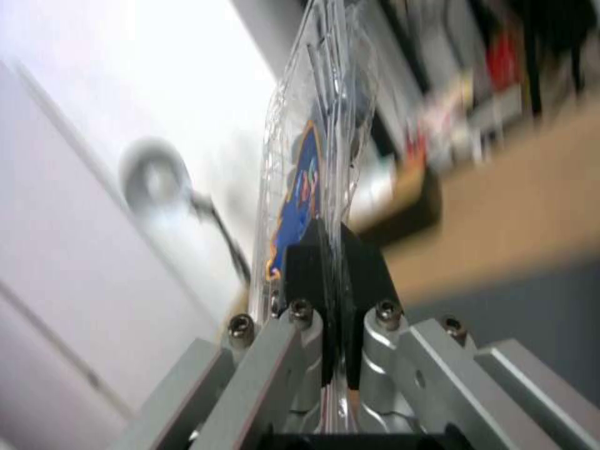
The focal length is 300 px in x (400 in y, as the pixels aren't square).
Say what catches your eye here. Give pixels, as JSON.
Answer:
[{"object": "container", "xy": [312, 132]}]

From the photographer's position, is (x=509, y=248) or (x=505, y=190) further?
(x=505, y=190)

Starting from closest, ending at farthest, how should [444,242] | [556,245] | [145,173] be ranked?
[556,245] < [444,242] < [145,173]

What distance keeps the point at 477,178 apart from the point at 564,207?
0.14 m

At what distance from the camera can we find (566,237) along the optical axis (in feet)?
1.05

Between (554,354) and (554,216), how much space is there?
140mm

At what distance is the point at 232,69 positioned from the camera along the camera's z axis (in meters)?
0.71

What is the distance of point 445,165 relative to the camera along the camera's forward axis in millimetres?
557

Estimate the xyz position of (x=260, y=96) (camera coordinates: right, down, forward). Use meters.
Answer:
(-0.097, -0.236, 0.722)

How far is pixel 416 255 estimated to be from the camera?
18.49 inches

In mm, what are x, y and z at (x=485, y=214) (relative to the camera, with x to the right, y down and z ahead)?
(258, -15, 420)

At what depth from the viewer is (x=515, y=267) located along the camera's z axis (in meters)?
0.34

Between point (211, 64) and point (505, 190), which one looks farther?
point (211, 64)

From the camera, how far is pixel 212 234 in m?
1.10

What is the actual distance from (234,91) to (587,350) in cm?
71.3

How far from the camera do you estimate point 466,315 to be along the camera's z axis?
348mm

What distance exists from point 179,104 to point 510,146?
0.77 meters

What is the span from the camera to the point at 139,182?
594 mm
